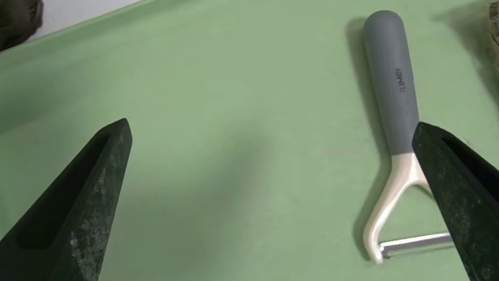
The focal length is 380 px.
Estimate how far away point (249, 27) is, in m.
0.242
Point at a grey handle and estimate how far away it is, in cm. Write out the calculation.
Location: (386, 44)
Edges: (380, 11), (406, 152)
Apparent size = √((406 − 380)² + (152 − 11)²) = 143 px
Physical size ≈ 8.4 cm
Distance from the camera = focal length × physical size / apparent size = 380 × 8.4 / 143 = 22.3 cm
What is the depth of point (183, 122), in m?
0.231
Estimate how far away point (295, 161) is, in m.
0.228
